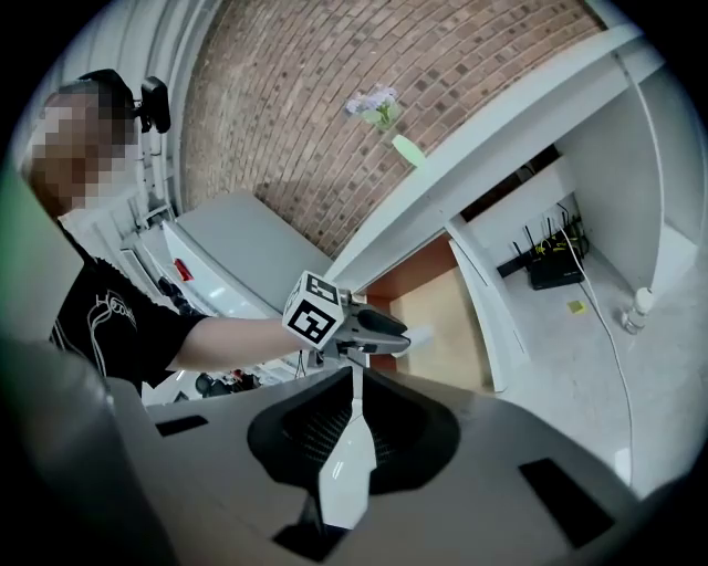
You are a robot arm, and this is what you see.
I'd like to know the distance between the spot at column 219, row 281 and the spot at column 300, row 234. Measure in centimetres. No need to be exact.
57 cm

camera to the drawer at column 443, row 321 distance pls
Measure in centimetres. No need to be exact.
38 cm

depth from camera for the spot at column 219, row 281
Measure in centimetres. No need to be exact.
63 cm

